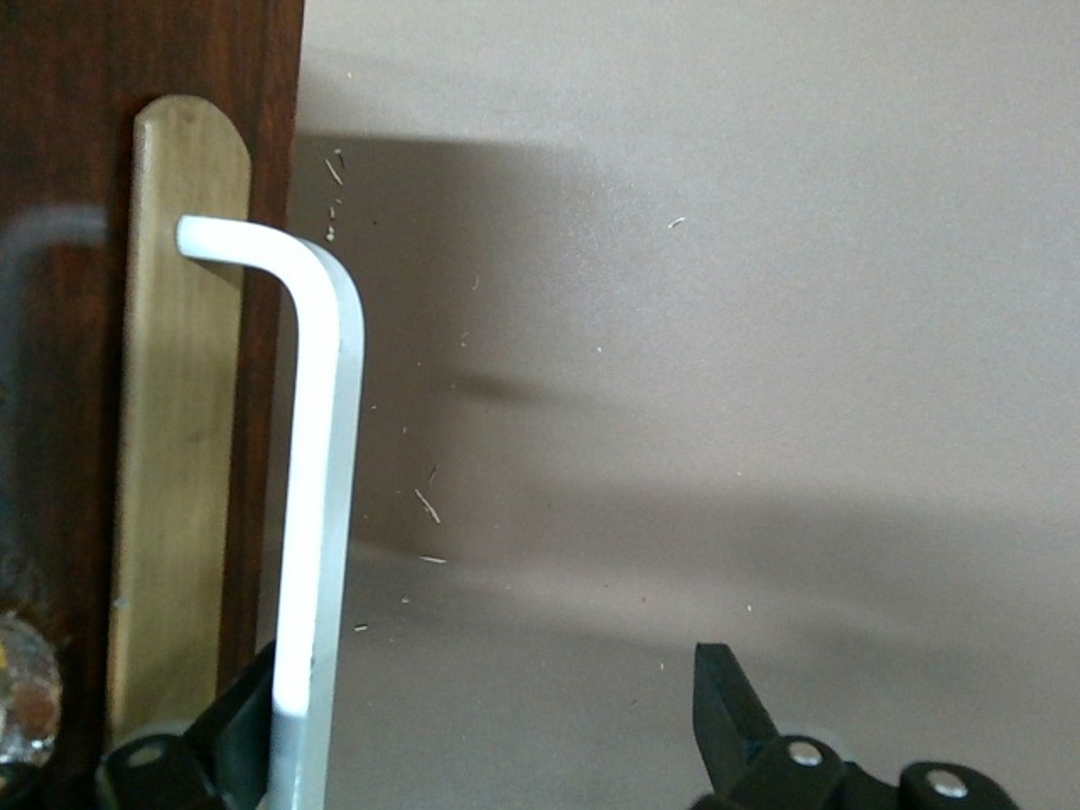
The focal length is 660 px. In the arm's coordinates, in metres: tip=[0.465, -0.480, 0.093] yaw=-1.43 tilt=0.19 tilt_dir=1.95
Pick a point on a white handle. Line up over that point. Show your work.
White handle: pixel (321, 286)
Going straight down, the gripper lands at: (567, 532)
Gap right in the image ≈ -0.017 m
Gap up in the image ≈ 0.090 m
Image right, in the arm's axes = (cos(yaw), sin(yaw)) = (cos(-1.43), sin(-1.43)) = (0.140, -0.990)
Image up, in the arm's axes = (-sin(yaw), cos(yaw)) = (0.990, 0.140)
Move = gap right × image right + gap up × image up = -0.017 × (0.140, -0.990) + 0.090 × (0.990, 0.140) = (0.087, 0.029) m
Target = tip + move = (0.465, -0.480) + (0.087, 0.029) = (0.552, -0.451) m
Distance to move = √(0.087² + 0.029²) = 0.092 m
Lined up already (within 0.02 m)? 0.092 ≥ 0.02, so no
